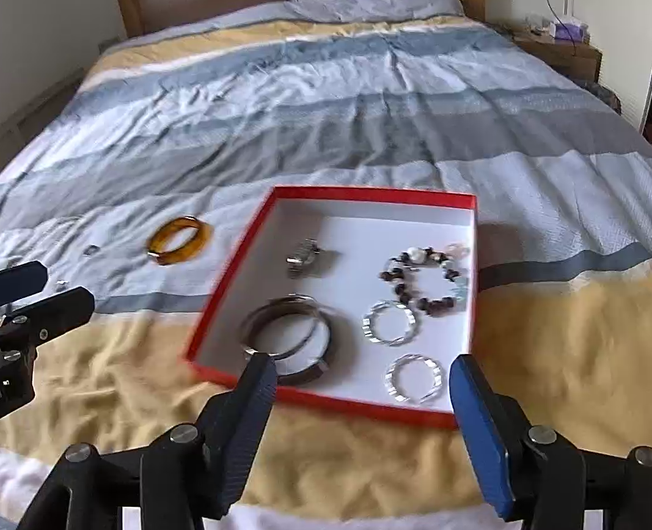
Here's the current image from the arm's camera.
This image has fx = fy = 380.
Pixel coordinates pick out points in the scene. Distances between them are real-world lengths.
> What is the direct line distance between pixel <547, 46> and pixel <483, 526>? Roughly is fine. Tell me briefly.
~69 inches
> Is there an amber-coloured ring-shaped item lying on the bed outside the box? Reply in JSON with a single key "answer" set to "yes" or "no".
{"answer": "yes"}
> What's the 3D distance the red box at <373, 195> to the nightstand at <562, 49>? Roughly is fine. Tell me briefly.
62 inches
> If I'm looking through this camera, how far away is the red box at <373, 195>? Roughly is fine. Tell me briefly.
Maybe 14 inches.
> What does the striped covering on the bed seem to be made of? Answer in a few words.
Woven fabric
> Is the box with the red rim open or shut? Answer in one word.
Open
